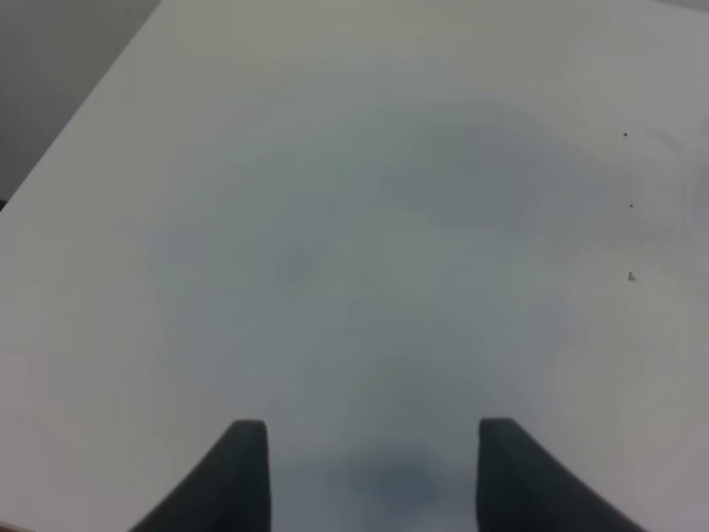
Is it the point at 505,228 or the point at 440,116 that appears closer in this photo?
the point at 505,228

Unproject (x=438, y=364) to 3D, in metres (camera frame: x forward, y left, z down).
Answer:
(0.431, -0.054, 0.065)

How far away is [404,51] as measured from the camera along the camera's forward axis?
601 mm

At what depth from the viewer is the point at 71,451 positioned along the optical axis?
39.7 centimetres

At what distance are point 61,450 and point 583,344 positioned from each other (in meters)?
0.328

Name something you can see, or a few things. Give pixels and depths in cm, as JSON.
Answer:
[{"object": "table", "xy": [332, 222], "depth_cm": 49.3}]

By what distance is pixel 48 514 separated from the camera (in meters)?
0.377

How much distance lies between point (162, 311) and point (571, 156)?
331mm

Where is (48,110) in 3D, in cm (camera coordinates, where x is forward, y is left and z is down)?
(91.4, 41.0, -20.4)

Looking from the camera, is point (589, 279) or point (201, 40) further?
point (201, 40)

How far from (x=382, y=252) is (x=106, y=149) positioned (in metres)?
0.234

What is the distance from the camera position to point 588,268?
47.4cm

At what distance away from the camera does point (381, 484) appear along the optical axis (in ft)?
1.276

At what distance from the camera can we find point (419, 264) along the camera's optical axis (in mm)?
474

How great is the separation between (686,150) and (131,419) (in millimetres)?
456

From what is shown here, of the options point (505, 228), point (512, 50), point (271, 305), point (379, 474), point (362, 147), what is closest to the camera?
point (379, 474)

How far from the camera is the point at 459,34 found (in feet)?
2.014

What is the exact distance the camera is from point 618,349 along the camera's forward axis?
0.439 meters
